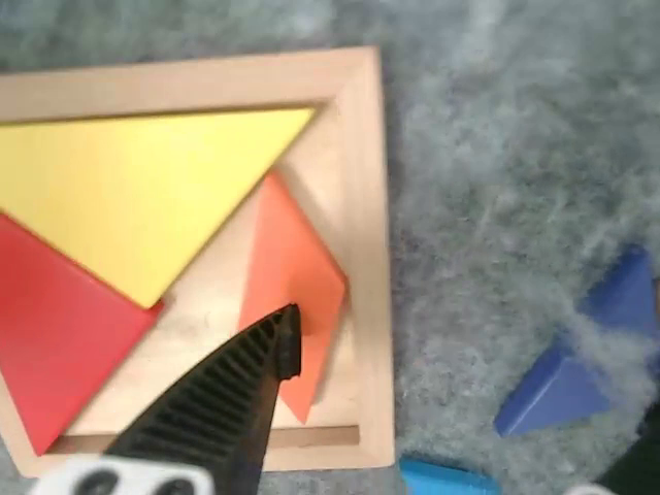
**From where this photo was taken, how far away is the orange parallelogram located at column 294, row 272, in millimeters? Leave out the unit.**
127

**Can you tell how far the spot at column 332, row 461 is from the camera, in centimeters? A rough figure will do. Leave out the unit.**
15

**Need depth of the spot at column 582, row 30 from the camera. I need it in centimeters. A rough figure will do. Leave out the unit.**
11

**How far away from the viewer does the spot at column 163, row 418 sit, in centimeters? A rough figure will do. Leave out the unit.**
9

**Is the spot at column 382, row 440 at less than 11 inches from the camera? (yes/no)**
yes

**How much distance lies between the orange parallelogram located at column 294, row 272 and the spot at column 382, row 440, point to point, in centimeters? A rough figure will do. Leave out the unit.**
6

